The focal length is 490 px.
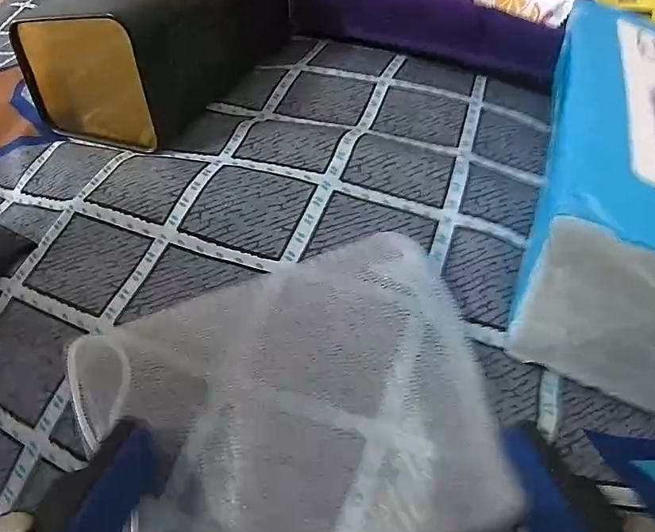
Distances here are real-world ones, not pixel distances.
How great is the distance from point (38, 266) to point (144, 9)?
0.097 meters

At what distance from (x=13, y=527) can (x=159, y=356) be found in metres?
0.069

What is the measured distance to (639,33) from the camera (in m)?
0.146

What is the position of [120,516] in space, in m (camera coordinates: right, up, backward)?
(-0.042, -0.050, -0.082)

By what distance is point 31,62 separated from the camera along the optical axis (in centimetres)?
17.2

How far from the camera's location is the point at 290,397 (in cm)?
11.9

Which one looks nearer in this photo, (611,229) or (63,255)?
(611,229)

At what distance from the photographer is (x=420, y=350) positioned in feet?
0.417

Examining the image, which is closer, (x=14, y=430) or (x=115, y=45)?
(x=14, y=430)

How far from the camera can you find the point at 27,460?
106 mm

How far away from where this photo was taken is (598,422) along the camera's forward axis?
0.369ft

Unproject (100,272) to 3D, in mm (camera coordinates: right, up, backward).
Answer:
(-73, -1, -146)

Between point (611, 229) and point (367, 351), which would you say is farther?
point (367, 351)

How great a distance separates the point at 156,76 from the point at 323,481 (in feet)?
0.483

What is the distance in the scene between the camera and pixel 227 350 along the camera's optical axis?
0.420ft

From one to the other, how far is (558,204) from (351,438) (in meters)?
0.071

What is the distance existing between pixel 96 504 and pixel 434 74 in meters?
0.222

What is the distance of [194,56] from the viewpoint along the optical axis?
0.180m

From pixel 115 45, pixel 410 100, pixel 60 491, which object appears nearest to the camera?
pixel 60 491

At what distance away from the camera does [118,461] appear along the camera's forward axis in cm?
8.6

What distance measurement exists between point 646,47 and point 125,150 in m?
0.207

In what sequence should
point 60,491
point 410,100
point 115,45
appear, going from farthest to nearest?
point 410,100, point 115,45, point 60,491

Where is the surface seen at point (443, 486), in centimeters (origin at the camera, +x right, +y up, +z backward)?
(2.7, -5.1, -10.3)
